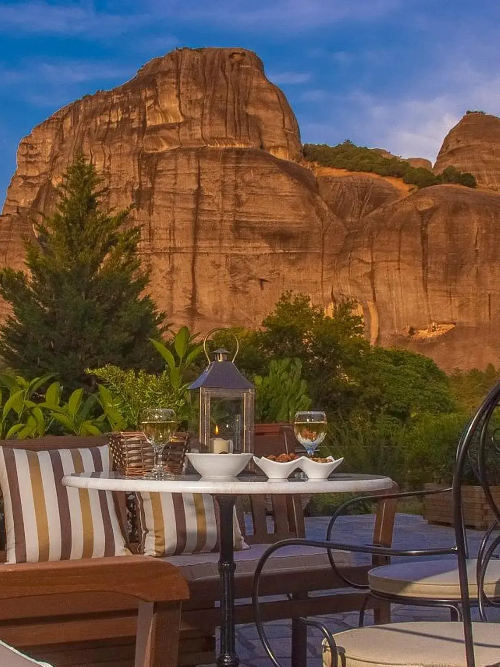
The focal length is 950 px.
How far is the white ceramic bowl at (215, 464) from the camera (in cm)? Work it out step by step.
Edge pixels: (187, 457), (251, 457)
True size ≈ 18.3 cm
Size in the image = 251 - 187 = 64 px
Distance = focal length * true size / size in the image = 950 * 18.3 / 64 = 271.6 cm
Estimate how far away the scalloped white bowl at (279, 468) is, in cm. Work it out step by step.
Edge pixels: (252, 459), (300, 461)
True size ≈ 14.0 cm
Size in the image = sqrt((300 - 252)^2 + (461 - 459)^2) = 48 px
Distance = focal length * true size / size in the image = 950 * 14.0 / 48 = 277.1 cm
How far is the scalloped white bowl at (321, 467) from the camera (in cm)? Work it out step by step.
Edge pixels: (300, 461), (342, 462)
True size ≈ 12.2 cm
Size in the image = sqrt((342 - 300)^2 + (462 - 461)^2) = 42 px
Distance = focal length * true size / size in the image = 950 * 12.2 / 42 = 276.0 cm
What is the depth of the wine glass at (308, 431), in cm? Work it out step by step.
Edge pixels: (310, 410), (310, 456)
True size ≈ 14.3 cm
Size in the image = 456 - 410 = 46 px
Distance = focal length * true size / size in the image = 950 * 14.3 / 46 = 295.3 cm
